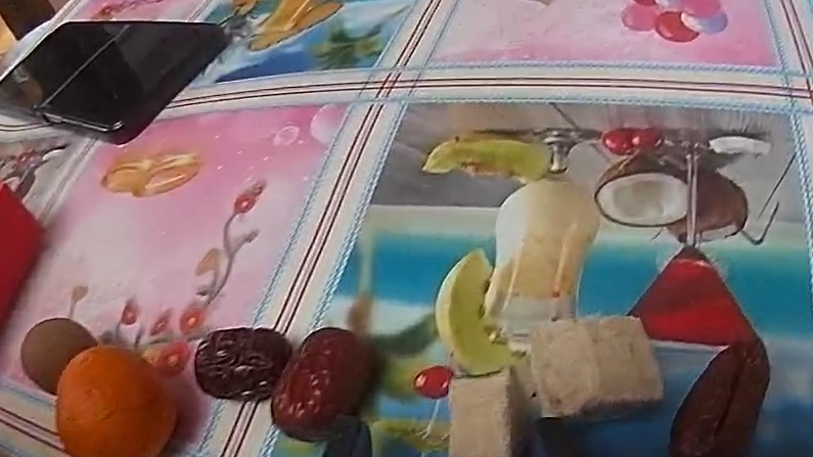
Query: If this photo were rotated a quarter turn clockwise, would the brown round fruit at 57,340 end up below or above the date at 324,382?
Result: Above.
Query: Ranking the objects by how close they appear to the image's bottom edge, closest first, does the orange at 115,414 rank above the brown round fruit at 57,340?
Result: Yes.
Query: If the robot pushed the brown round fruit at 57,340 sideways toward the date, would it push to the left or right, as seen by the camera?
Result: Right.
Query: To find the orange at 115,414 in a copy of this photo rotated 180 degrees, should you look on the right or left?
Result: Right.
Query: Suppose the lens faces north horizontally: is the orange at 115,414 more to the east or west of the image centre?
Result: West.
